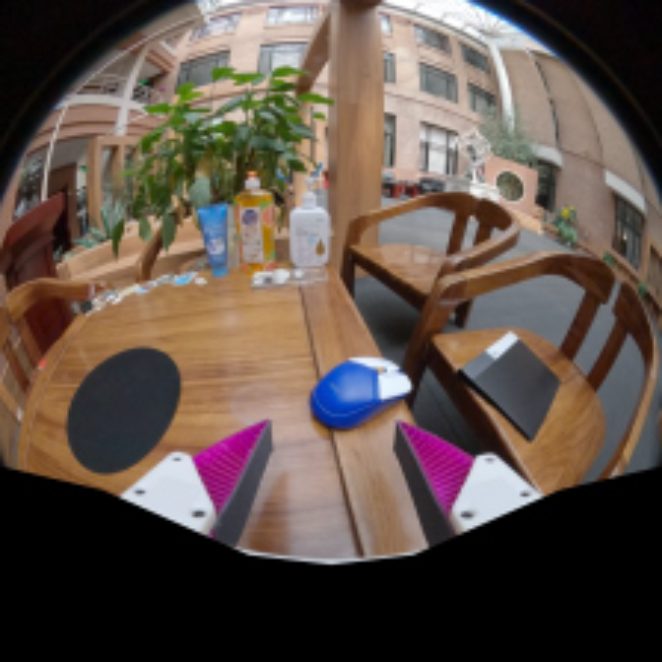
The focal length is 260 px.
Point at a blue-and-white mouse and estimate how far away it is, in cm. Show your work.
Position in the image: (362, 391)
Endpoints: (342, 365), (371, 414)
Size in pixels = sqrt((371 - 342)^2 + (414 - 365)^2) = 57 px
True size: about 5.4 cm
Distance from the camera = focal length * true size / size in pixels = 260 * 5.4 / 57 = 24.6 cm
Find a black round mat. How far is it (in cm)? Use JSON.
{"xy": [122, 409], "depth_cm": 22.4}
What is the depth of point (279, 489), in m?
0.18
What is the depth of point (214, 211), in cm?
45.3
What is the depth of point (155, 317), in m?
0.39
